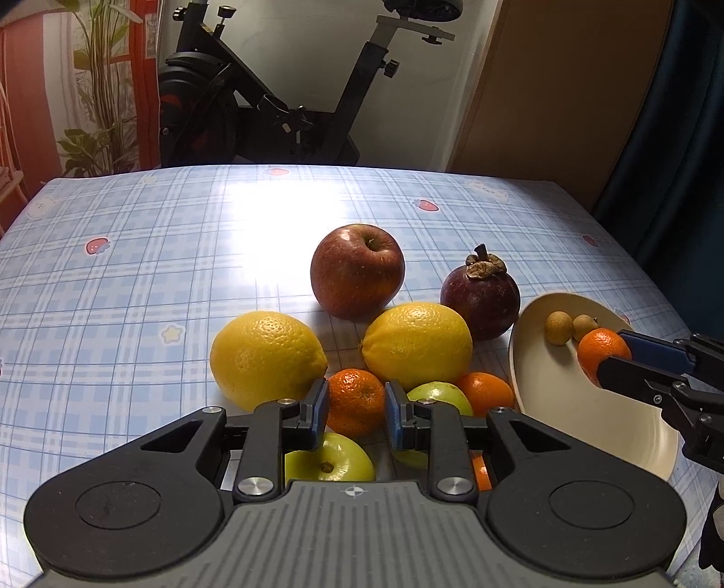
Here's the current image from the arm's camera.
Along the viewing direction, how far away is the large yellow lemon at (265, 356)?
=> 0.148 m
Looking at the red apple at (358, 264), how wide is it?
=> 0.060 m
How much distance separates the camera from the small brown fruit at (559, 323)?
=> 0.238 m
